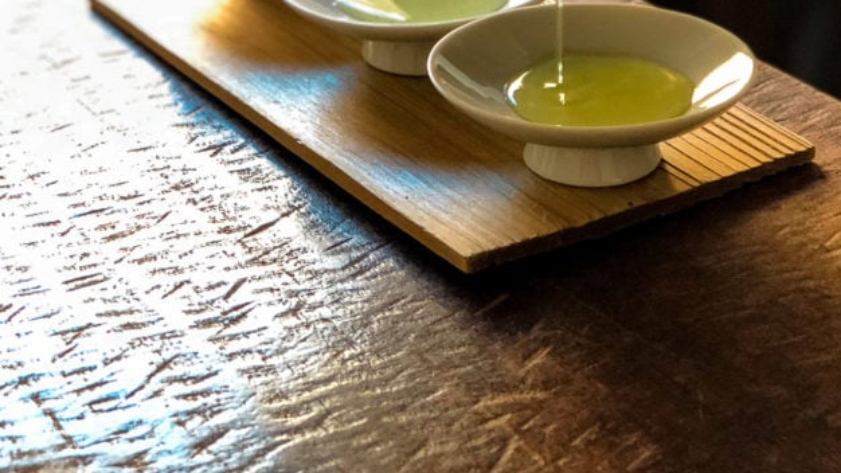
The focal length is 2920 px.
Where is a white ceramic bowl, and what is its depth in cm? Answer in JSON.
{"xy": [593, 32], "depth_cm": 81.6}
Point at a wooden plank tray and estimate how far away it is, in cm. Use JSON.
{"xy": [398, 113], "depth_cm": 81.8}
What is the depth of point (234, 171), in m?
0.796
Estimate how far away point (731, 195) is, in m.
0.777
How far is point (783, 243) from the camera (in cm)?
75.4
